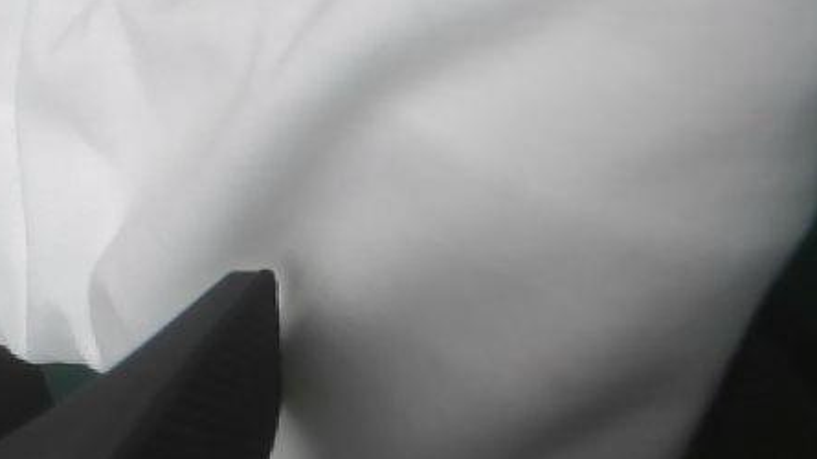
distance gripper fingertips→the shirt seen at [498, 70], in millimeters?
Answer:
42 mm.
